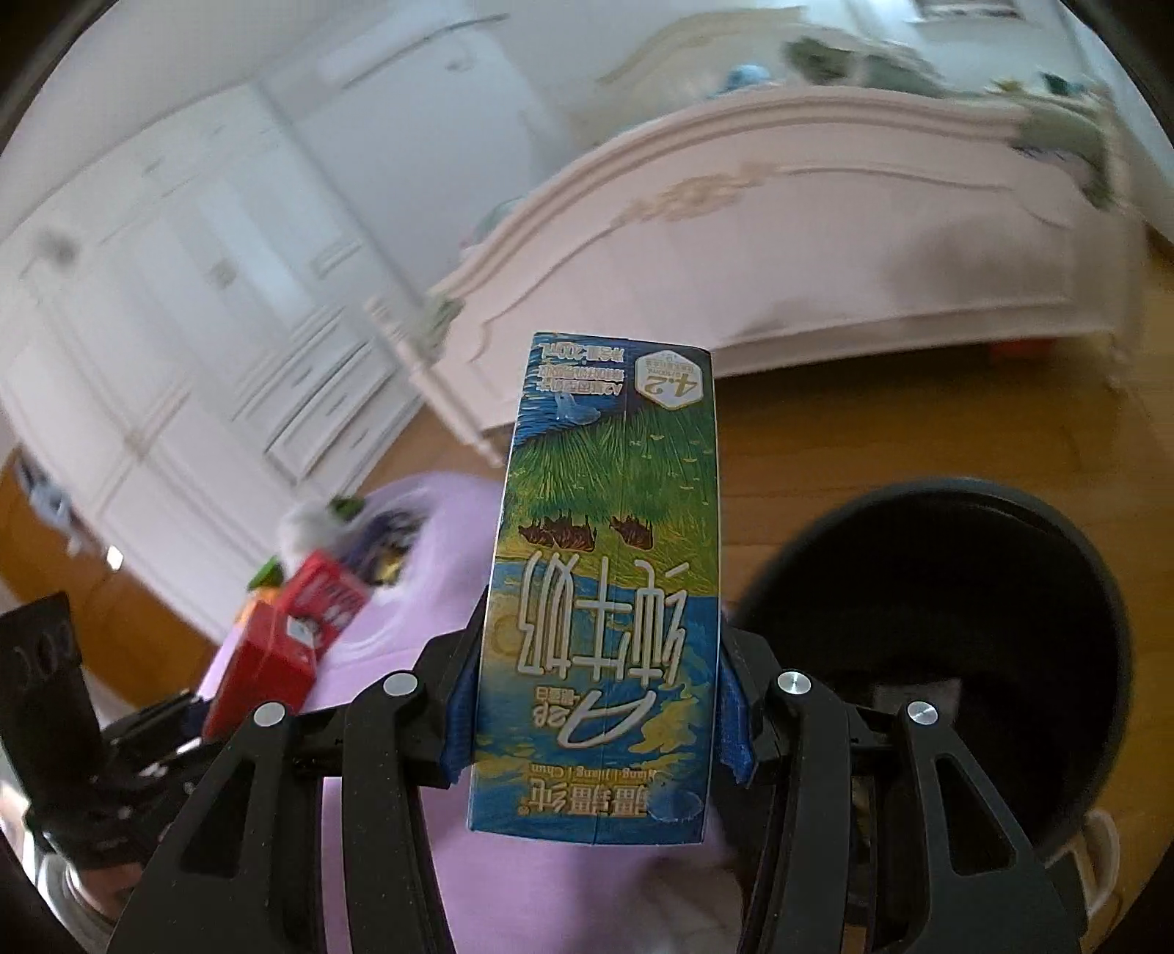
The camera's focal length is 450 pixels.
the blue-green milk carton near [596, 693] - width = 5 cm.
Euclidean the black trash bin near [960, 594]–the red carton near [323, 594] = 51 cm.
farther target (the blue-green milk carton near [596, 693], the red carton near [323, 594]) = The red carton.
